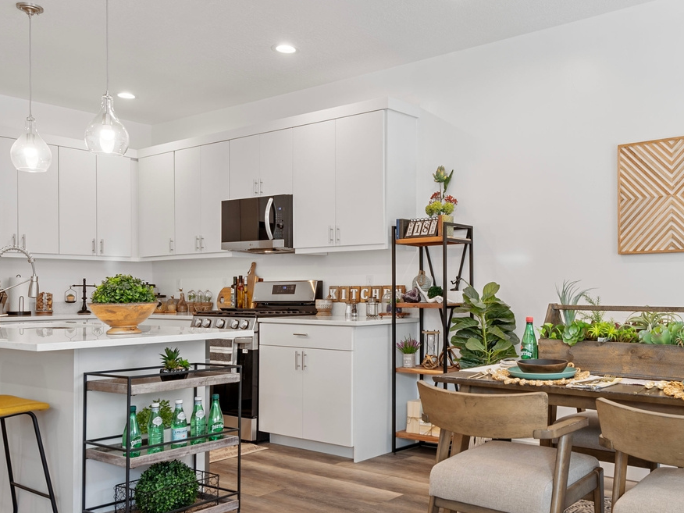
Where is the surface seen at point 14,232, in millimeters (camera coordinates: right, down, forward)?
(-2560, -176, 6244)

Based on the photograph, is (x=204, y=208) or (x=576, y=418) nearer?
(x=576, y=418)

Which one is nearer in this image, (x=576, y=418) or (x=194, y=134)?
(x=576, y=418)

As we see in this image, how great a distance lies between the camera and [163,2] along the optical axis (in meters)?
4.27

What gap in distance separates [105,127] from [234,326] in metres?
2.19

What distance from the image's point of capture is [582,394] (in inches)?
89.7

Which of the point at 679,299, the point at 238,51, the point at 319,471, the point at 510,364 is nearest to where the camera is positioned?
the point at 510,364

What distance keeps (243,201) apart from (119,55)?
1.31 metres

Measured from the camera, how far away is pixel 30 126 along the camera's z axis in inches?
161

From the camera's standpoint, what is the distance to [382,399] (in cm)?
473

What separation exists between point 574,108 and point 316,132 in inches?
77.0

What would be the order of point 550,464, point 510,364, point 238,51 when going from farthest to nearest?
point 238,51, point 510,364, point 550,464

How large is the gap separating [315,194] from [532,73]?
5.98 feet

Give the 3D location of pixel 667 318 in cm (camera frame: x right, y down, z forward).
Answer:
(177, 33, 354)

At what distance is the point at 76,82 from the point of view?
19.8 feet

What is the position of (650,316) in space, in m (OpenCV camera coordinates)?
(1.34, 0.26, 2.85)

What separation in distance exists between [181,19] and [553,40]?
2273 mm

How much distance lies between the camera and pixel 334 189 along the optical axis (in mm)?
5162

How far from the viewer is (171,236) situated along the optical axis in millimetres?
6620

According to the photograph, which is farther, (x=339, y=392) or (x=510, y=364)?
(x=339, y=392)

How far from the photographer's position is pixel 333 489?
12.8ft

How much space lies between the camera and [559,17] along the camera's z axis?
4142 mm

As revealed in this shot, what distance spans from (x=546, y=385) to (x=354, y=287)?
303 cm
